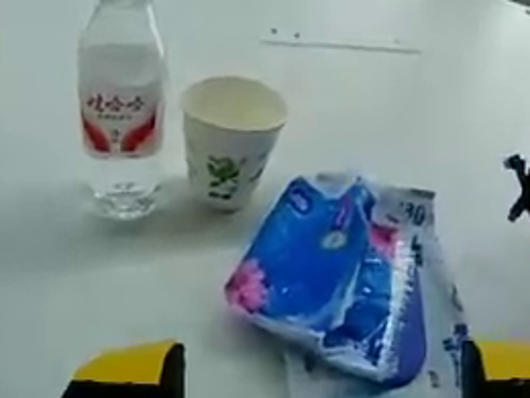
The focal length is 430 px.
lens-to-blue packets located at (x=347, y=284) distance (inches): 9.7
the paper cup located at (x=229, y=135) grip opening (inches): 2.4
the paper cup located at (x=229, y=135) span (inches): 3.8
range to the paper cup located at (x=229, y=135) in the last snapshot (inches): 10.3
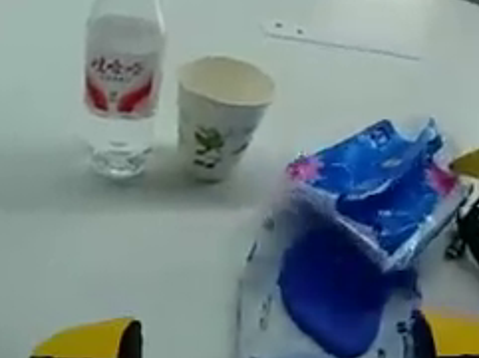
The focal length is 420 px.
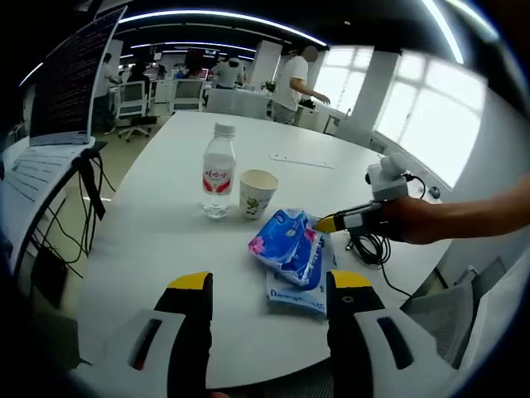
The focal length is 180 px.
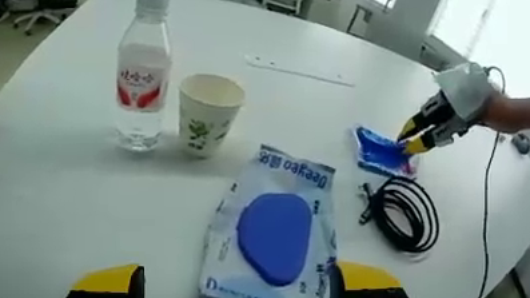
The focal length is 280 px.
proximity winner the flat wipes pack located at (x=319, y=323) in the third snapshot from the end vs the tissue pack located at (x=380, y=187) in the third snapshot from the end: flat wipes pack
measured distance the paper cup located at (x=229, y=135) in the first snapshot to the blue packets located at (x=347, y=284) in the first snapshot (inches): 4.5
